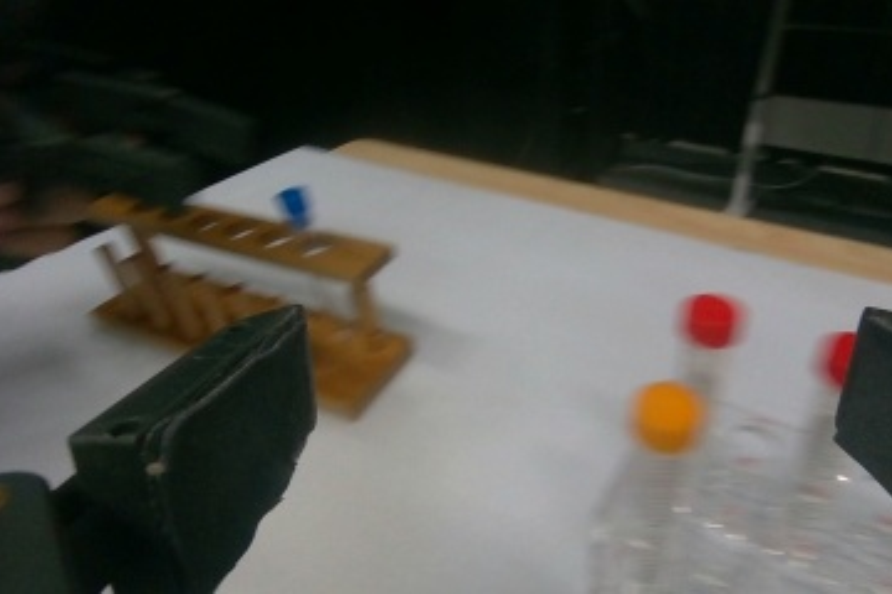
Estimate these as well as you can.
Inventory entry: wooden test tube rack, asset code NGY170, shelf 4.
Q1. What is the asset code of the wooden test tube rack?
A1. The asset code is NGY170.

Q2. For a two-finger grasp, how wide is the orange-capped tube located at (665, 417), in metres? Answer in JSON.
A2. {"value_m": 0.020}

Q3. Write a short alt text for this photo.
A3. A blurry view past dark gripper jaws of a wooden rack and clear capped containers on a white tabletop.

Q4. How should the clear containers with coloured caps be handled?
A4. Grip gently and keep them upright.

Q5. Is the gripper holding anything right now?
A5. No, its dark jaws are open and nothing is held between them.

